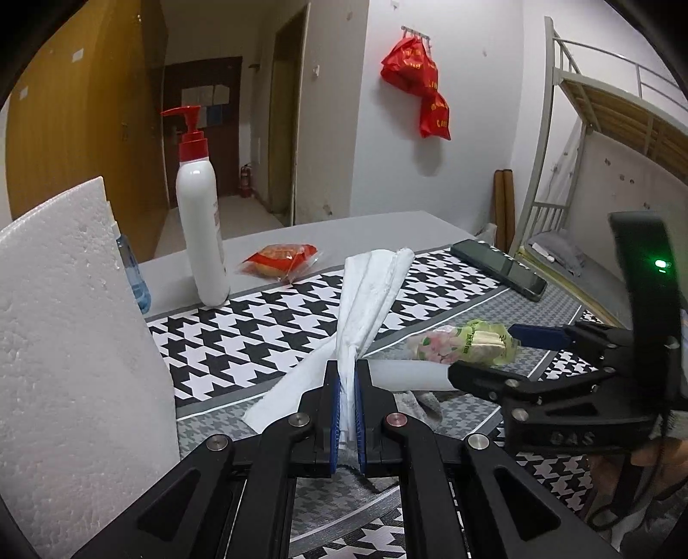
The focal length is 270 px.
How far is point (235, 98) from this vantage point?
2478 mm

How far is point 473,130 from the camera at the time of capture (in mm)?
1397

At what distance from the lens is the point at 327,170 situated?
56.08 inches

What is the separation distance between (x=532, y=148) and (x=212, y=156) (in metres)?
3.630

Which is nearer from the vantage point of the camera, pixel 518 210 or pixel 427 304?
pixel 427 304

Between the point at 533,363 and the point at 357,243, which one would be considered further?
the point at 357,243

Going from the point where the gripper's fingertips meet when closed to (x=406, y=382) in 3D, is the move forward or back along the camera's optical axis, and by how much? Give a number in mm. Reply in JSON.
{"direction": "forward", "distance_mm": 32}

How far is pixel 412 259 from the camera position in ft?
0.516

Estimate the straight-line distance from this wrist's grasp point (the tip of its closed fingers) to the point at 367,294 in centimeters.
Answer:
4.0

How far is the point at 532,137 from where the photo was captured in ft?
4.946

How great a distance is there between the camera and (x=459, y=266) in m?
0.366

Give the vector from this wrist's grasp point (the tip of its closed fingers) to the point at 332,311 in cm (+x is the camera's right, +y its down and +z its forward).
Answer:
(-1.3, -2.3, 13.3)

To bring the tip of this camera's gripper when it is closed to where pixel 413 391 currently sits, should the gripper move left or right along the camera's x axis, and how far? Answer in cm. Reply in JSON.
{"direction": "right", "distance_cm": 4.6}

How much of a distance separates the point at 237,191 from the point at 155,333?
144.84 inches

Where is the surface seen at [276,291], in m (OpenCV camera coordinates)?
(-0.076, -0.009, 0.283)

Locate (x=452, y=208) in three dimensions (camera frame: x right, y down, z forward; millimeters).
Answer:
(764, -651, 1714)

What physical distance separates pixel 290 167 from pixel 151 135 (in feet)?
5.302

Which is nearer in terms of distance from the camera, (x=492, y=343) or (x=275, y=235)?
(x=492, y=343)

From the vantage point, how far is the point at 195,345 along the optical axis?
0.209 meters

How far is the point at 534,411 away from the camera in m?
0.087

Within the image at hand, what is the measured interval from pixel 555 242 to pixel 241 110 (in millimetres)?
3688

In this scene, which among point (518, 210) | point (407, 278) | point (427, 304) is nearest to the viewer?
point (427, 304)

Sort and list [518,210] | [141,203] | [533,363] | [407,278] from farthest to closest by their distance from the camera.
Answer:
[518,210] > [141,203] > [407,278] > [533,363]

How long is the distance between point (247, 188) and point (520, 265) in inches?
137.57

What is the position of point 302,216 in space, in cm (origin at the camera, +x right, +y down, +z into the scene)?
(-32.5, -62.3, 191.6)

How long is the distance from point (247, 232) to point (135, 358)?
2366 mm

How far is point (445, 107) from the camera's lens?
3.579 ft
